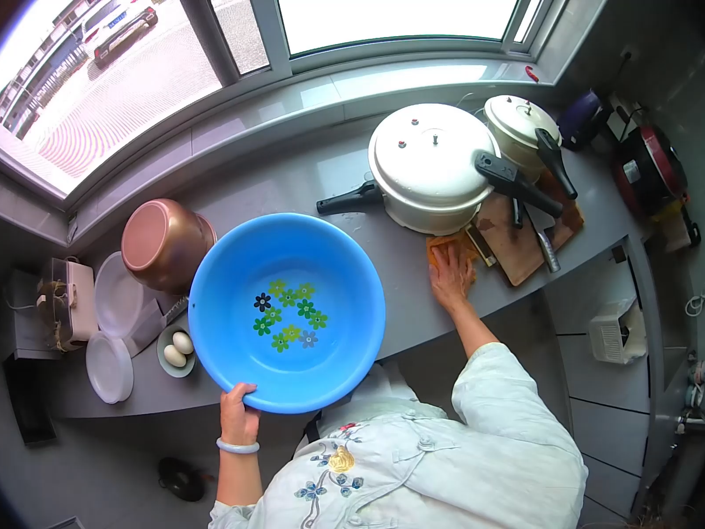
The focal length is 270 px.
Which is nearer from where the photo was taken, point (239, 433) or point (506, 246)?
point (239, 433)

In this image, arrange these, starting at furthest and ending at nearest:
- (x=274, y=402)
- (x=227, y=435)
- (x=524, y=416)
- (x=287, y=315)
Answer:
(x=287, y=315) > (x=274, y=402) > (x=227, y=435) > (x=524, y=416)

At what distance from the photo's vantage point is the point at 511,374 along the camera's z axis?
35.4cm

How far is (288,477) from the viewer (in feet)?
0.844

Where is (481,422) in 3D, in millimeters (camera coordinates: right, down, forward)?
(145, 177, 246)

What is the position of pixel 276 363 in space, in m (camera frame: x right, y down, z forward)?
(-0.148, 0.192, 0.494)

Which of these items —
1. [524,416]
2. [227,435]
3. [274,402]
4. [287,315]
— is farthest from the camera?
[287,315]

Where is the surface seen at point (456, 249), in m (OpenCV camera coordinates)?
(0.236, -0.034, 0.591)

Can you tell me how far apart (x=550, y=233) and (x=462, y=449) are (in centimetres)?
63.2

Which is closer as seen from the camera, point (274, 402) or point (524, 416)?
point (524, 416)

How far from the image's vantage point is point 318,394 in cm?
40.1

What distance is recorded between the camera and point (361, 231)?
645mm

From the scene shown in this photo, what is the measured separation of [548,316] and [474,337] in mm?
1097

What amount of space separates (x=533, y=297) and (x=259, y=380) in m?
1.305

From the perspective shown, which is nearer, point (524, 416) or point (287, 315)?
point (524, 416)

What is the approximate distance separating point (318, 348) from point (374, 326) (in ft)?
0.469

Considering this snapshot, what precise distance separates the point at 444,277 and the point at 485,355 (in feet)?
0.661

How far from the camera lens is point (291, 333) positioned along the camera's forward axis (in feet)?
1.707

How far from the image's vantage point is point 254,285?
530 millimetres

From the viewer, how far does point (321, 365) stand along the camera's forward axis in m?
0.490

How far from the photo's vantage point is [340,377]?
42.7 cm

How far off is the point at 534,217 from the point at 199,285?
2.513 ft

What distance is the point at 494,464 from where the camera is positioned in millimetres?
168
